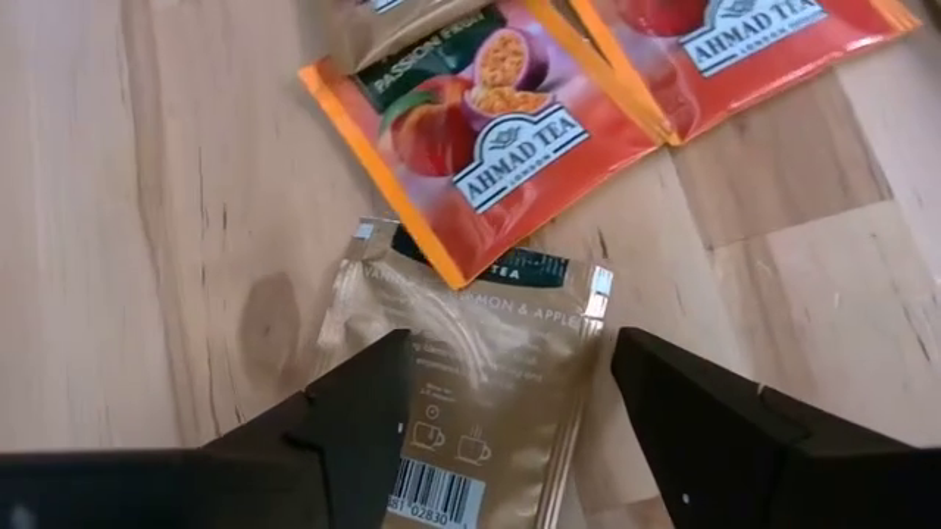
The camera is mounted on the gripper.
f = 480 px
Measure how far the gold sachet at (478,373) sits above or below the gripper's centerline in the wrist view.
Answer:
Down 0.2 inches.
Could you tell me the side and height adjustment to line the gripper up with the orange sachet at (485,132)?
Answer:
Left 0.4 inches, up 1.8 inches.
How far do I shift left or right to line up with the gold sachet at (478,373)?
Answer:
Left 0.4 inches.
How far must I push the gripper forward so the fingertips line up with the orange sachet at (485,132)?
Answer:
1.0 inches.
